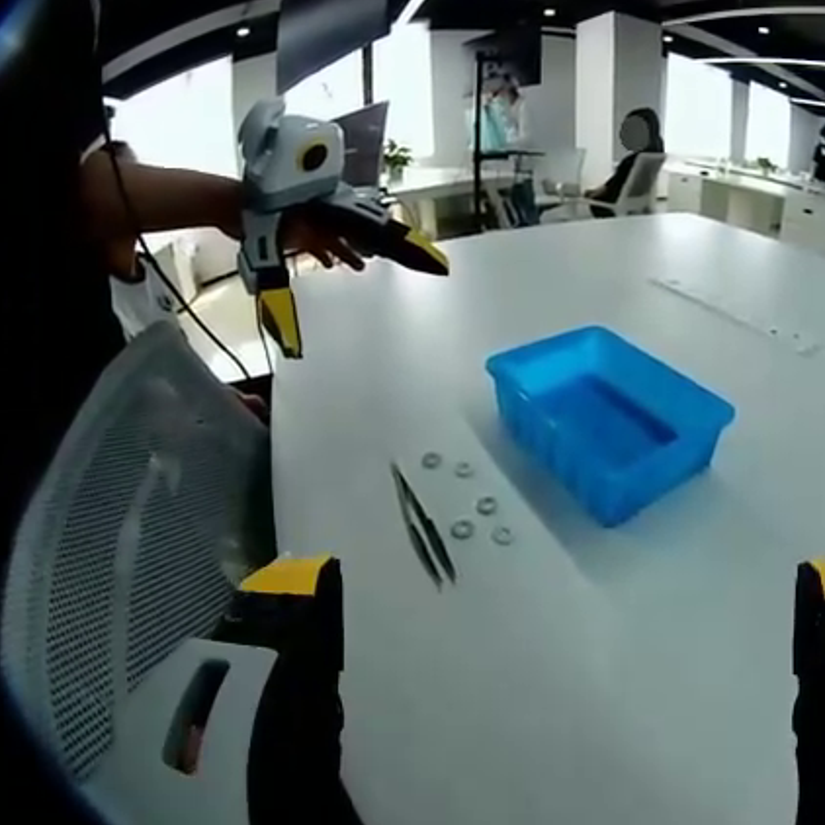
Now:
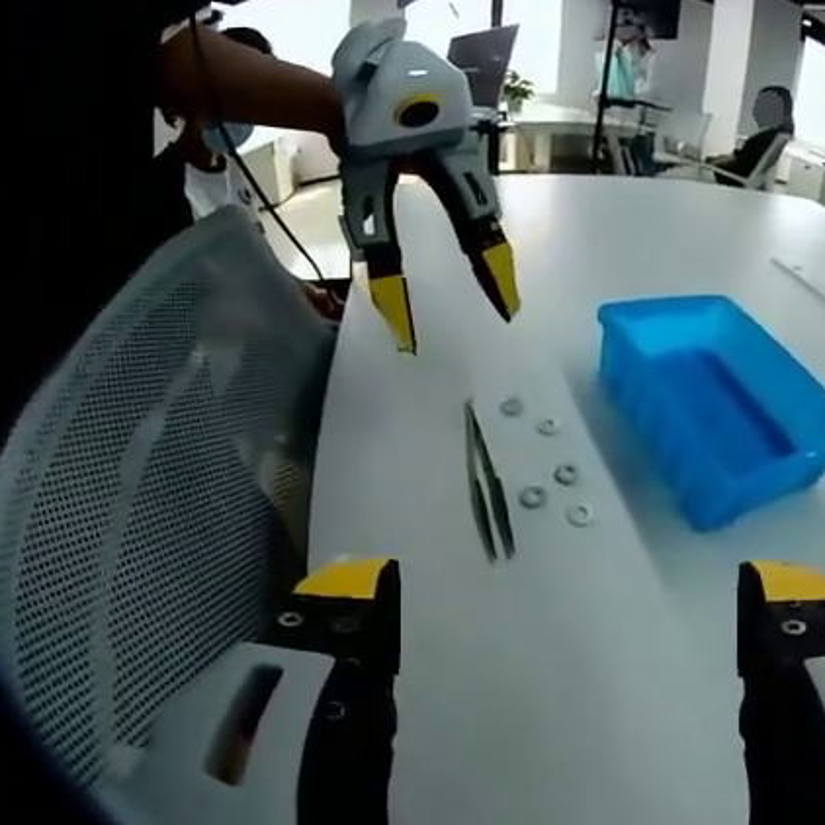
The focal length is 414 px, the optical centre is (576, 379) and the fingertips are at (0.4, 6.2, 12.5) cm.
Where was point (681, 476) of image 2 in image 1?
[580, 485]
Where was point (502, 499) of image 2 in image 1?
[437, 536]
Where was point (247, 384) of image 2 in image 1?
[202, 481]
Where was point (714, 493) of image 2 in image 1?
[610, 493]
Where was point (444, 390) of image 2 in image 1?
[371, 456]
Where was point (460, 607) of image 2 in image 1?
[419, 629]
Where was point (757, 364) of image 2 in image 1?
[636, 377]
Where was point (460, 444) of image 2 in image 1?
[393, 499]
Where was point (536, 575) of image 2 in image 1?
[475, 593]
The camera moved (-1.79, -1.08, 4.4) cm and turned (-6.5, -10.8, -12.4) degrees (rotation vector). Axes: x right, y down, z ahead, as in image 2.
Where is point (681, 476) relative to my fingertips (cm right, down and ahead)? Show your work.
In image 1: (580, 485)
Lens distortion: too large to triangulate
Depth by eye ~ 22.1 cm
Right of the camera ~ 5.9 cm
Down from the camera ~ 5.4 cm
Offset = (right, down, depth) - fingertips = (5.9, 5.4, 22.1) - (0.4, 6.2, 12.5) = (5.5, -0.8, 9.6) cm
Between the fingers? no
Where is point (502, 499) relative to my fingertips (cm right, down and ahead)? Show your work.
In image 1: (437, 536)
Lens distortion: too large to triangulate
Depth by eye ~ 22.4 cm
Right of the camera ~ -4.1 cm
Down from the camera ~ 6.8 cm
Offset = (right, down, depth) - fingertips = (-4.1, 6.8, 22.4) - (0.4, 6.2, 12.5) = (-4.5, 0.6, 9.9) cm
Between the fingers? no
